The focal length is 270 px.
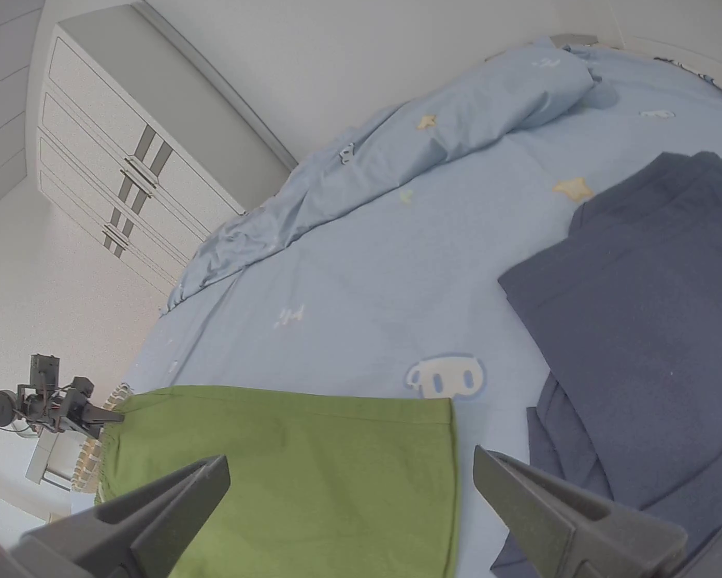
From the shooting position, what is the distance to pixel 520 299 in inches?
6.46

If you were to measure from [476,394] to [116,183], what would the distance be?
6.409 feet

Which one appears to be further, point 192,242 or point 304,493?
point 192,242

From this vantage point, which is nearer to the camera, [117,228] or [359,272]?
[359,272]

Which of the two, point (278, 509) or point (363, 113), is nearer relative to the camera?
point (278, 509)

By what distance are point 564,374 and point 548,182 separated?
20.0 centimetres

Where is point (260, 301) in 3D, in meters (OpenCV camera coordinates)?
(-0.166, 0.019, 0.425)

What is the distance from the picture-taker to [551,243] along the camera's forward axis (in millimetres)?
182

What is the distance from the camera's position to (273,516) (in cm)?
14.4

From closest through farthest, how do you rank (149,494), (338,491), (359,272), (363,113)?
1. (149,494)
2. (338,491)
3. (359,272)
4. (363,113)

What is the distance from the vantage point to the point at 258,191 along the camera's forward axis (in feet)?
4.349

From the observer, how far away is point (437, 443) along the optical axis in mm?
133

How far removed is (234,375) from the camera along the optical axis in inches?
12.52

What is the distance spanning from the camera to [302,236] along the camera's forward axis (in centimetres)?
52.1

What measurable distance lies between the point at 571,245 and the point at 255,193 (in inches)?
55.62

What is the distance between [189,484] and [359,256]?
299mm

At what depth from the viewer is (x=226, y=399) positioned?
0.258 metres

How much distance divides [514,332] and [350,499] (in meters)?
0.147

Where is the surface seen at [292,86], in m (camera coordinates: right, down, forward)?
(-0.335, -1.060, 1.210)

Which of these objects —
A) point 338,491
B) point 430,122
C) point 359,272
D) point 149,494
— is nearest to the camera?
point 149,494

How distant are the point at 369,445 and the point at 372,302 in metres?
0.136

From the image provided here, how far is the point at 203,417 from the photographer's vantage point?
0.258 meters

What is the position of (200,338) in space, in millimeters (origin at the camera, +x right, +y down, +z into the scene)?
(-336, 97, 496)
